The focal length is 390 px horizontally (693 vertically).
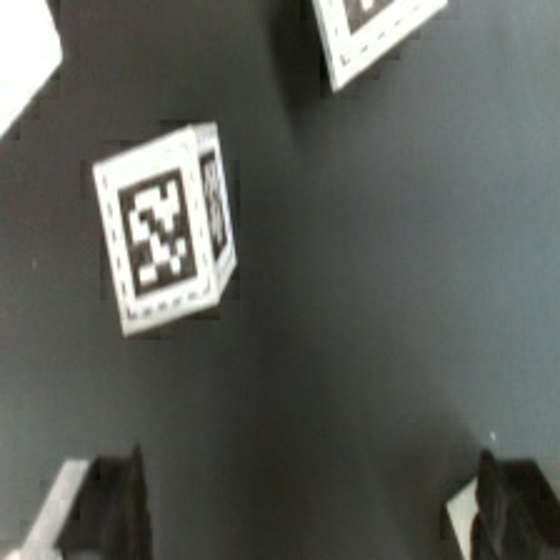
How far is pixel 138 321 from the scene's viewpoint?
12.2 centimetres

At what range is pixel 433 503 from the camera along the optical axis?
0.516 feet

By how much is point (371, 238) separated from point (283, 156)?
0.036m

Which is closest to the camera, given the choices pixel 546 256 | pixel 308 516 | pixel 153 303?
pixel 153 303

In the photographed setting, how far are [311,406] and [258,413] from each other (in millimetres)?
21

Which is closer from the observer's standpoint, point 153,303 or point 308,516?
point 153,303

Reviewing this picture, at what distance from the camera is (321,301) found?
14.9cm

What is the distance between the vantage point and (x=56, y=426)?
0.535ft

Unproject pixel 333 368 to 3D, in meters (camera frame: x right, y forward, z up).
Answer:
(0.019, 0.153, -0.020)

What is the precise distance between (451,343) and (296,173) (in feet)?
0.224

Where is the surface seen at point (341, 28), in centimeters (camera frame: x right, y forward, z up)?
(1.6, 10.8, 3.8)

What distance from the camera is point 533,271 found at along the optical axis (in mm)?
143

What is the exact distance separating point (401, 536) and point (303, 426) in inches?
1.86

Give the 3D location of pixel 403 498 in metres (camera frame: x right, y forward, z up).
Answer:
(0.048, 0.158, -0.050)

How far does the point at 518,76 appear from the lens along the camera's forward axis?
13.4cm

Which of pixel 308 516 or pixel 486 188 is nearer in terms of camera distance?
pixel 486 188

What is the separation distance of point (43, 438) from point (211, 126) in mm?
104

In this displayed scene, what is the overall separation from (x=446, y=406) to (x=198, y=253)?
99 millimetres

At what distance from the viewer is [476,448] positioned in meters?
0.153

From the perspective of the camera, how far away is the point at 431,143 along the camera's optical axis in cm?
13.9

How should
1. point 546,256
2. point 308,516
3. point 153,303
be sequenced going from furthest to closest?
point 308,516, point 546,256, point 153,303

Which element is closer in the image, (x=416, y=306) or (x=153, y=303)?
(x=153, y=303)

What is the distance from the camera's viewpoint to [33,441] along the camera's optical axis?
165 millimetres
